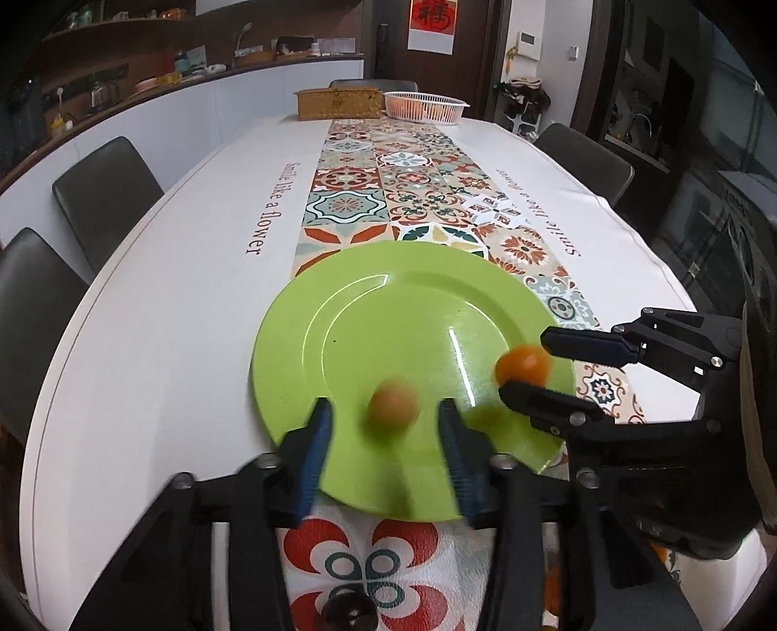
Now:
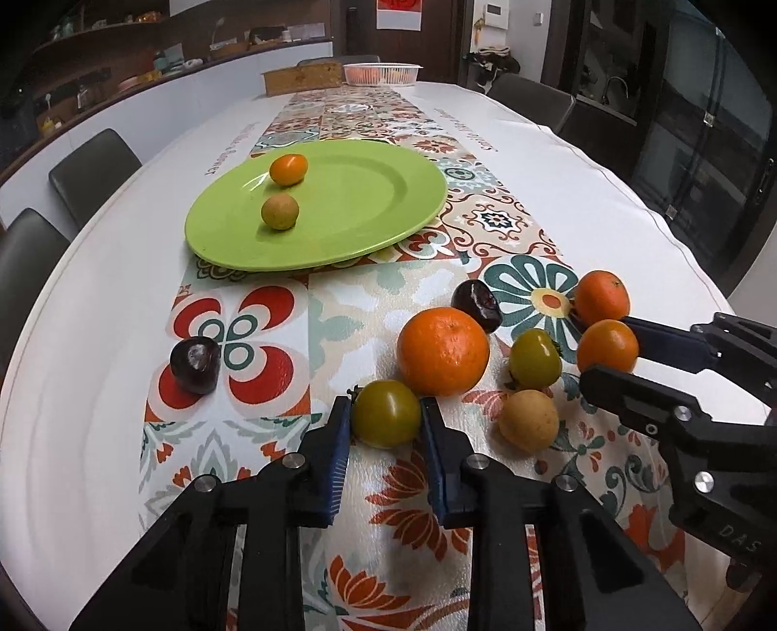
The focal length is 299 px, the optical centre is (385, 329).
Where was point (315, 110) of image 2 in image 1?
[365, 156]
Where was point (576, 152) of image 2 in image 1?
[635, 239]
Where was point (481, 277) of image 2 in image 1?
hidden
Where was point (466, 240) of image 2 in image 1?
hidden
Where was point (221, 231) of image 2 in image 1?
hidden
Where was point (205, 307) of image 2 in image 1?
[323, 533]
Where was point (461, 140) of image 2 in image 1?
[544, 235]
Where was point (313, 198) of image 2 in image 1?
[425, 361]
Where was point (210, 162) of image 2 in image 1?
[248, 228]
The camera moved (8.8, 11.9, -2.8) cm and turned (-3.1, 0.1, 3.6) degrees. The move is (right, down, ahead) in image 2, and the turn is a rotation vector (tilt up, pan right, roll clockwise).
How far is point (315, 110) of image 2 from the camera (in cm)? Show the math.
Same point in image 1: (365, 156)
Lens distortion: too large to triangulate
Depth by eye ≈ 47.7 cm
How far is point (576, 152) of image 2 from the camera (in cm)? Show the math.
Same point in image 1: (635, 239)
Lens distortion: too large to triangulate
Depth by eye ≈ 40.3 cm
